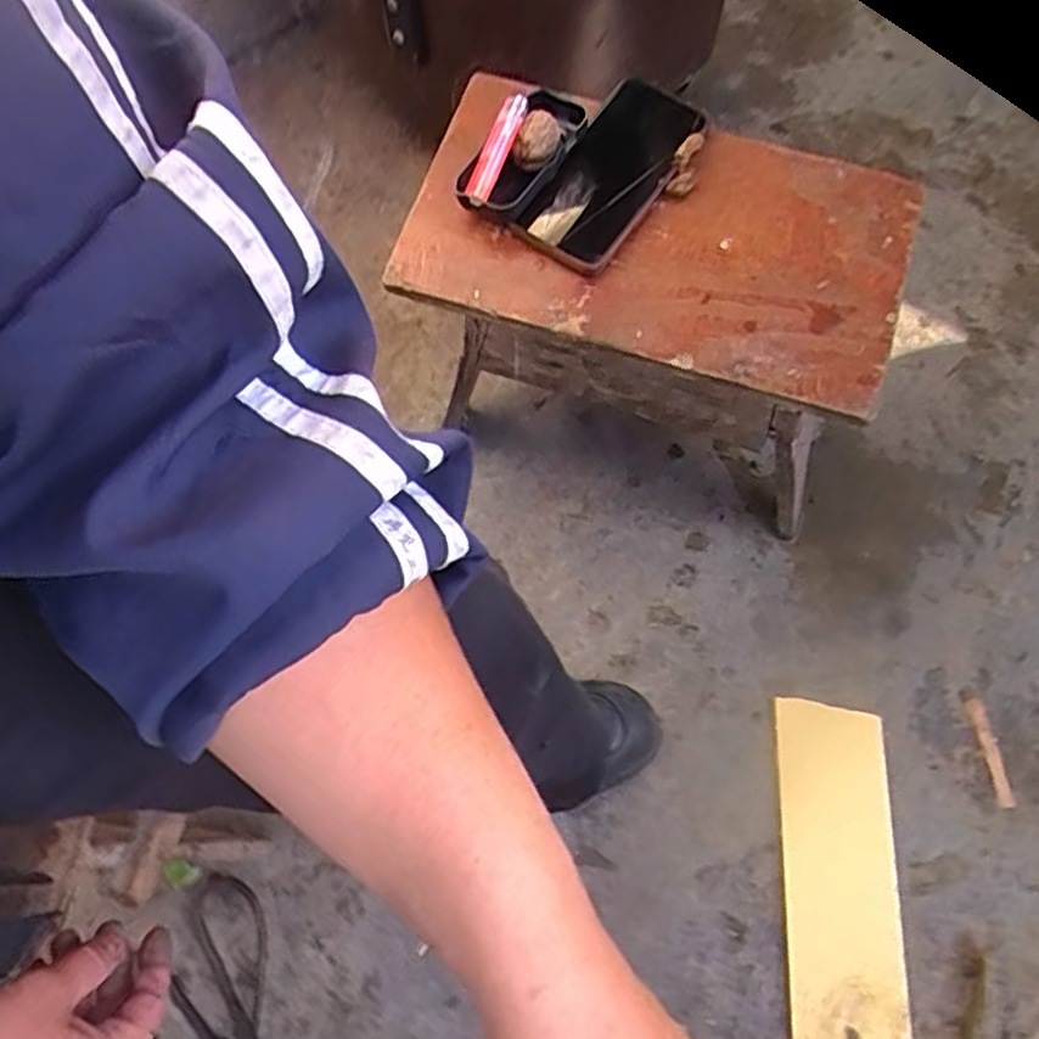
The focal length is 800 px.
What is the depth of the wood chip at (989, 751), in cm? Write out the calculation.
Opposite edges: (969, 694), (1010, 809)
Actual size ≈ 10.1 cm
Size in pixels = √((1010 − 969)² + (809 − 694)²) = 122 px
Distance = focal length × actual size / size in pixels = 800 × 10.1 / 122 = 66.2 cm
